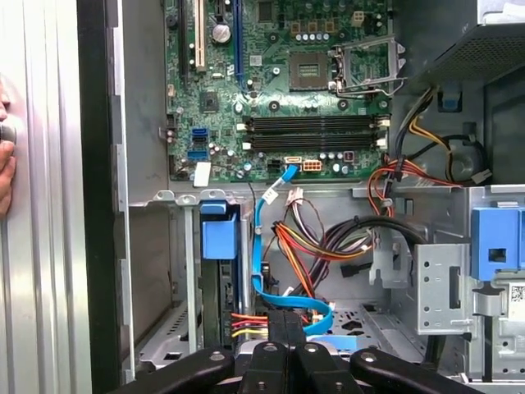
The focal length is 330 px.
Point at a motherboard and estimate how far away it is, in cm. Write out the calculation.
Pixel: (263, 71)
Edges: (166, 91), (381, 91)
Size in pixels = 381 − 166 = 215 px
Real size ≈ 23.3 cm
Depth = focal length × real size ÷ size in pixels = 330 × 23.3 ÷ 215 = 35.8 cm
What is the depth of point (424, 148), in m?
0.361
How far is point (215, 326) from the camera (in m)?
0.230
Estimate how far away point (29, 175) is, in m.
0.392
